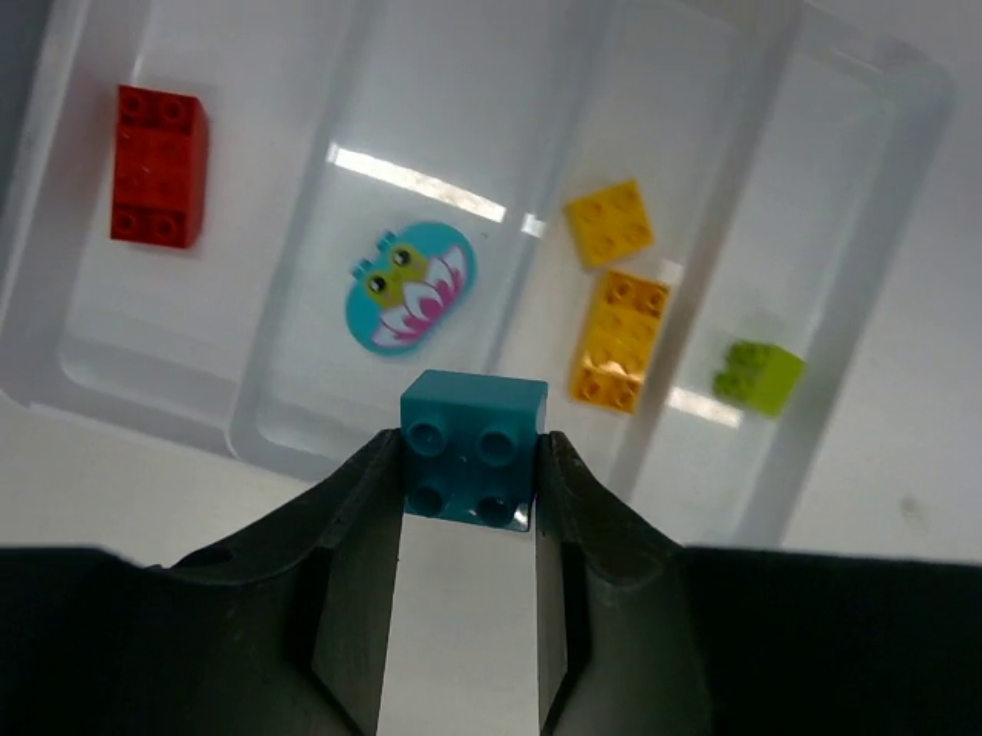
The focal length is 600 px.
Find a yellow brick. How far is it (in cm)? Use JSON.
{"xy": [608, 221], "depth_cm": 27.3}
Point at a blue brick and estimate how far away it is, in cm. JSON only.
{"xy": [471, 428], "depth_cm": 13.3}
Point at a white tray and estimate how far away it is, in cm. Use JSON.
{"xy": [516, 103], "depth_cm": 28.1}
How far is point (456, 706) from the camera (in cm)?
32.3
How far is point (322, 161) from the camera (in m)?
0.276
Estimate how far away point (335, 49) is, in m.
0.270
